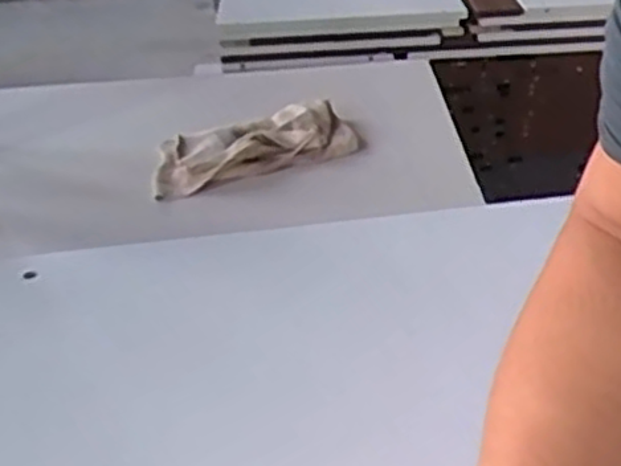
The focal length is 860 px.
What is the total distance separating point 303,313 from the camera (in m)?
0.741

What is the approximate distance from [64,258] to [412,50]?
148.4 centimetres

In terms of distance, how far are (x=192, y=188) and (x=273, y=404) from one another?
224mm

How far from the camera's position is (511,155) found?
217.6 centimetres

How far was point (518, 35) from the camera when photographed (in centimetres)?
215.4

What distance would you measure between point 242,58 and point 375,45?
31.4 cm

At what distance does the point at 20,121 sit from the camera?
102.3 centimetres

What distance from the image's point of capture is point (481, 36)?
2.106m

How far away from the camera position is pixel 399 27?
2018 mm

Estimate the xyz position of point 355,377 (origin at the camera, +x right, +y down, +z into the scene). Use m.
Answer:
(0.041, 0.131, 0.781)

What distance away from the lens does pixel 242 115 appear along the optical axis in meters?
1.095

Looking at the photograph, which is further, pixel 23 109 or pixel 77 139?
pixel 23 109

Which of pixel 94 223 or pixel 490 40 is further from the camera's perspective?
pixel 490 40

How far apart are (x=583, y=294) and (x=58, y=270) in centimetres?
47.0

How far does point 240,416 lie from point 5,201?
12.10 inches

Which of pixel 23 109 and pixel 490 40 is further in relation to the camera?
pixel 490 40

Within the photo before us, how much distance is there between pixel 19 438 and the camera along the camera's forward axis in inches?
26.21

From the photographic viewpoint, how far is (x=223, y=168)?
84.8cm

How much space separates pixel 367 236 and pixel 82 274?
235mm

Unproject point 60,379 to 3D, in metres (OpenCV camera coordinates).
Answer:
(-0.195, 0.114, 0.681)

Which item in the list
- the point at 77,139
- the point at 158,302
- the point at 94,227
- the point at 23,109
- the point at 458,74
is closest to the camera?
the point at 158,302

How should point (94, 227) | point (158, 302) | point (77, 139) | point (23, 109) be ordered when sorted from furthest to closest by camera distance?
point (23, 109) > point (77, 139) > point (94, 227) > point (158, 302)

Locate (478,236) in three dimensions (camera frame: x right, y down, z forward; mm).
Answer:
(147, 3, 750)
